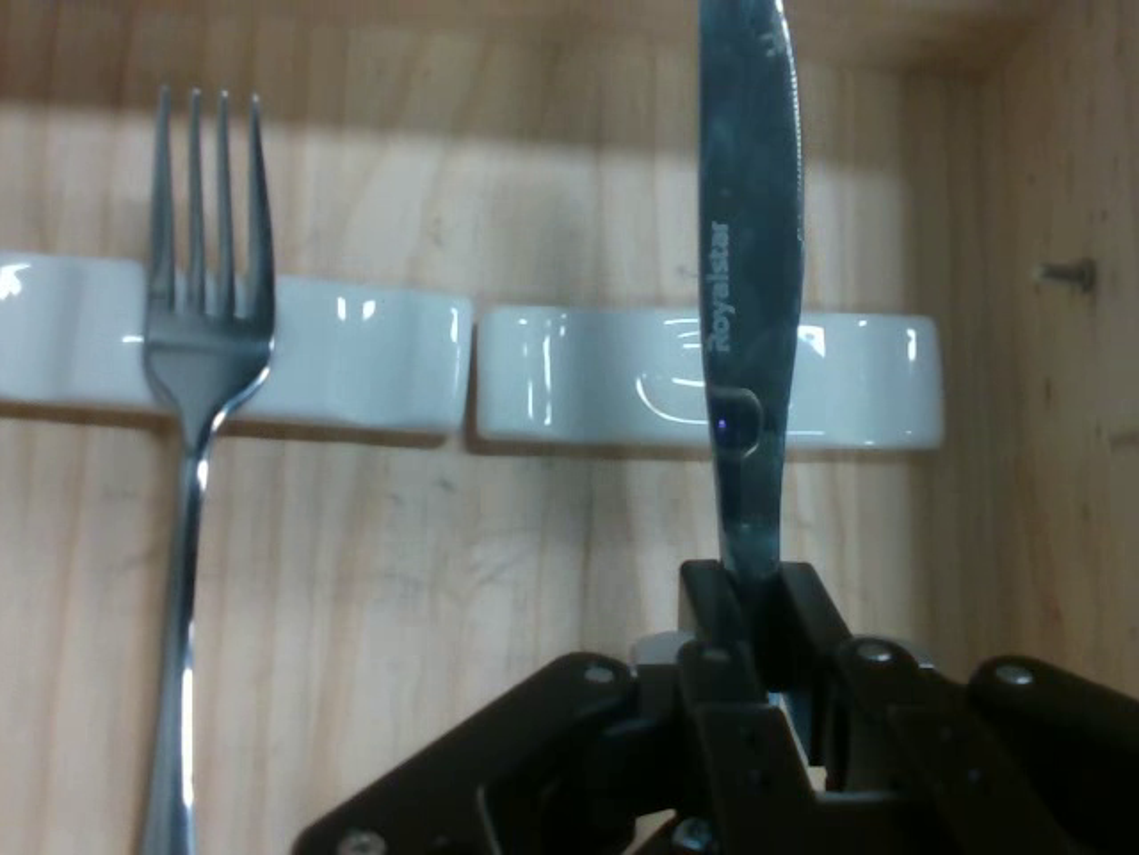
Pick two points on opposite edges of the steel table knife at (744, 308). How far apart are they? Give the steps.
True span ≈ 1.5 cm
Edges: (700, 308), (799, 308)
Apparent span = 799 - 700 = 99 px
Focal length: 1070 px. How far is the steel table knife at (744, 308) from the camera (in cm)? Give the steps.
Depth = focal length · true span / apparent span = 1070 · 1.5 / 99 = 16.2 cm
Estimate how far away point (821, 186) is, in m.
0.285
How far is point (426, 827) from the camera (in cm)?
10.1
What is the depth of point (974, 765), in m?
0.105
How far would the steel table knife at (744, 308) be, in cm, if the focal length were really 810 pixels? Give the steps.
Depth = focal length · true span / apparent span = 810 · 1.5 / 99 = 12.3 cm
